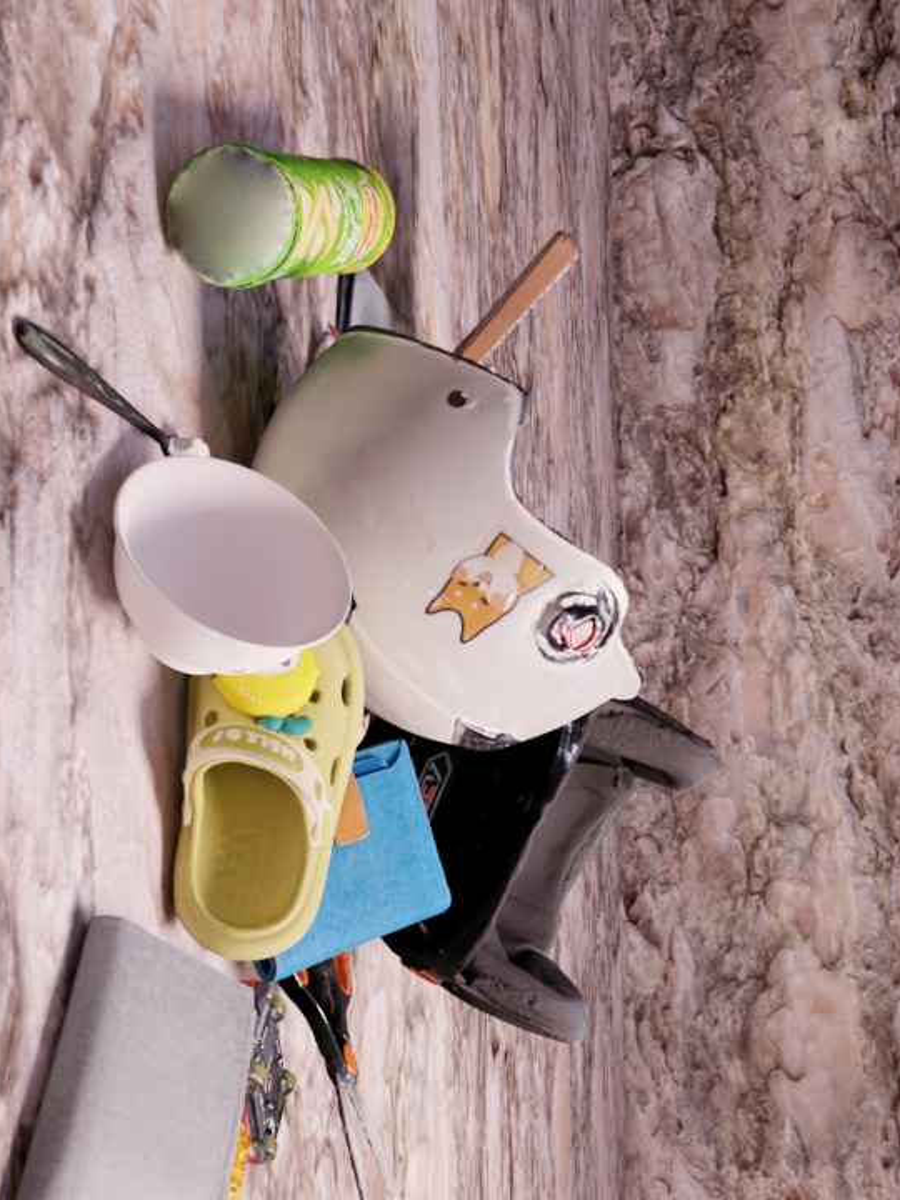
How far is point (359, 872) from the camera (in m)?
0.823
